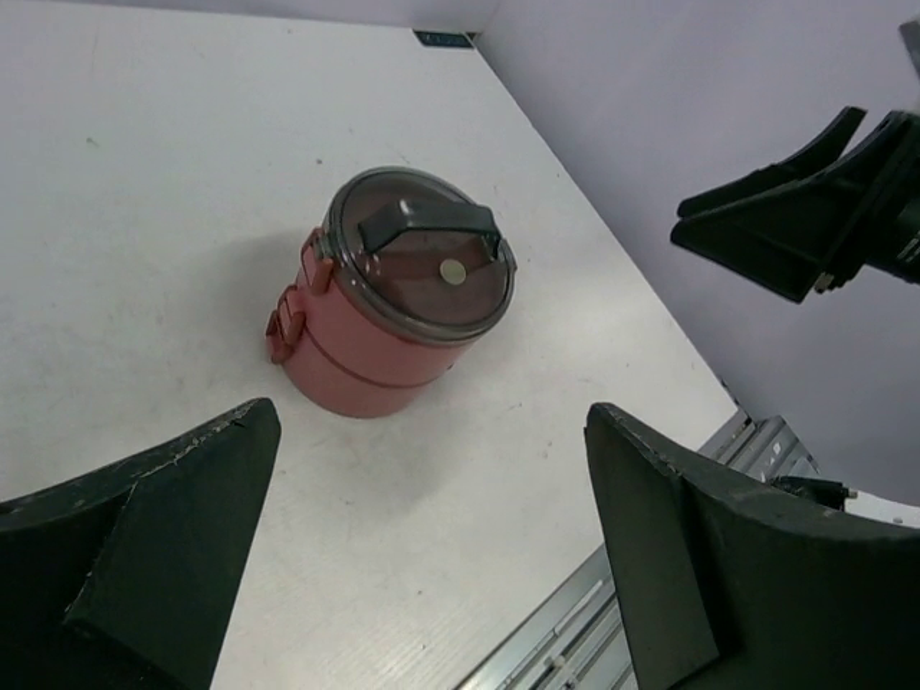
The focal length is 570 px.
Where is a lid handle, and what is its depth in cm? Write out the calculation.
Location: (400, 216)
Endpoints: (358, 225), (498, 230)
Size in pixels = √((498 − 358)² + (230 − 225)²) = 140 px
Physical size ≈ 9.5 cm
Depth = focal length × physical size / size in pixels = 570 × 9.5 / 140 = 38.7 cm
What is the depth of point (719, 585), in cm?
7.5
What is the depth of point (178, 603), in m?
0.099
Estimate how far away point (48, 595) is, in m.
0.068
